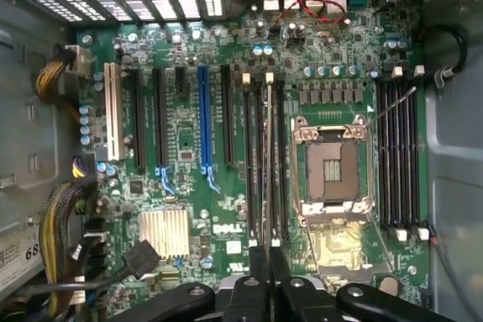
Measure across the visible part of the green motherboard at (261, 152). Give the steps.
Real size ≈ 30.5 cm
Edge pixels: (95, 160), (422, 145)
Size in the image = √((422 − 95)² + (160 − 145)²) = 327 px
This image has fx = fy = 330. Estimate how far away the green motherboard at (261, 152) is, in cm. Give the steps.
Depth = focal length × real size / size in the image = 330 × 30.5 / 327 = 30.8 cm
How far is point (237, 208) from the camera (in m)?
0.31
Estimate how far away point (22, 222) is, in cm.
22.8
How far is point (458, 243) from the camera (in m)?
0.27
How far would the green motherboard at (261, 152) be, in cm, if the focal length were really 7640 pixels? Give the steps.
Depth = focal length × real size / size in the image = 7640 × 30.5 / 327 = 712.6 cm
